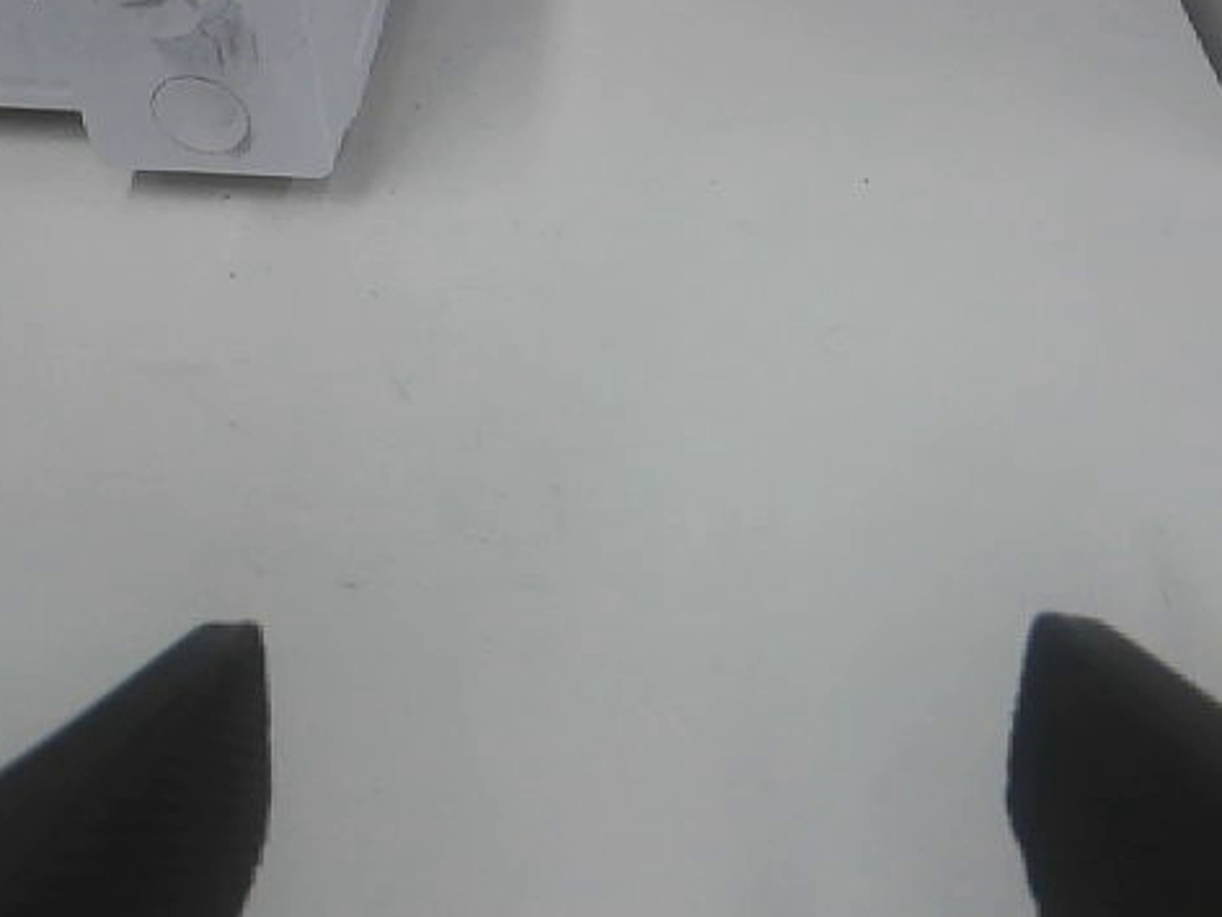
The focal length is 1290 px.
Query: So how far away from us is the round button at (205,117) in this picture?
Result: 49.9 centimetres
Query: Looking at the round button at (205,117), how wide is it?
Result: 3.6 centimetres
